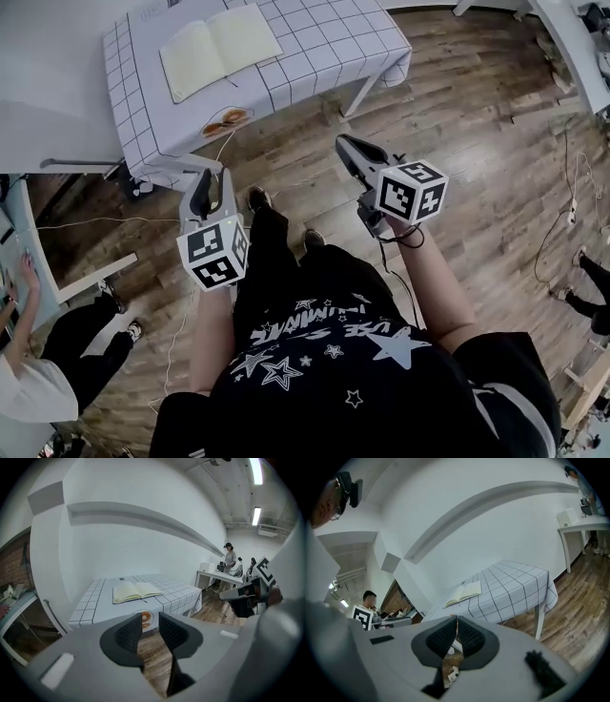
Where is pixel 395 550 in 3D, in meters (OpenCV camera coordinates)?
(-0.849, -0.392, 0.743)

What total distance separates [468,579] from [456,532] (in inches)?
21.75

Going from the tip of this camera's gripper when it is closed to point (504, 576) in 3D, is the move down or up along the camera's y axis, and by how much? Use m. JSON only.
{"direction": "up", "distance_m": 0.073}

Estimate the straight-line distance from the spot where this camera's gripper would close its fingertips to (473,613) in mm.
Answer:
242

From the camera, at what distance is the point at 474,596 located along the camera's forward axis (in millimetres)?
375

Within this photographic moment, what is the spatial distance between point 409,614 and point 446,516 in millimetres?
1531

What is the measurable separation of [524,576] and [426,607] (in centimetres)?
113.1

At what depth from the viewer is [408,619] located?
197 millimetres

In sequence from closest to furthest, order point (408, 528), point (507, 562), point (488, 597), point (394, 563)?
point (488, 597) → point (507, 562) → point (408, 528) → point (394, 563)

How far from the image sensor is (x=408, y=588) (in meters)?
0.933

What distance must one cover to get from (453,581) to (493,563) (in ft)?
1.776

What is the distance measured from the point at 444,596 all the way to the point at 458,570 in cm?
35.8

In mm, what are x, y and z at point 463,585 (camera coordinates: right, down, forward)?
(56, 58, 710)

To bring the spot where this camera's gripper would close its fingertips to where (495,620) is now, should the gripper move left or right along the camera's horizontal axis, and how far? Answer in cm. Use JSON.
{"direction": "right", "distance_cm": 18.7}

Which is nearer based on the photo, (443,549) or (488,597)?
(488,597)

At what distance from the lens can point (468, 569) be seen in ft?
2.796

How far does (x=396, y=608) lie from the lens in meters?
1.600

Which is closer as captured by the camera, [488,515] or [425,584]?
[488,515]

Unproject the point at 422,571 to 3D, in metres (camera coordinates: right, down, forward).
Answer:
(-0.545, -0.128, 1.004)

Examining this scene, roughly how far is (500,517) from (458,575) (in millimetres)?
837

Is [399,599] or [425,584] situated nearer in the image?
[425,584]

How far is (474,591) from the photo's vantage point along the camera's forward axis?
0.410 meters

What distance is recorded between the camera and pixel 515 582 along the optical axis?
269 millimetres

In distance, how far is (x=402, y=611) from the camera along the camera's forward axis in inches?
49.85

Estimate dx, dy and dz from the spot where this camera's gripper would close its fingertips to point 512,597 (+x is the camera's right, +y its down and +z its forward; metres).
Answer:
(0.225, 0.018, 0.138)

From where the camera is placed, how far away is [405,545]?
29.83 inches

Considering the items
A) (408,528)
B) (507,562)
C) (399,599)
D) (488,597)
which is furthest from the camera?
(399,599)
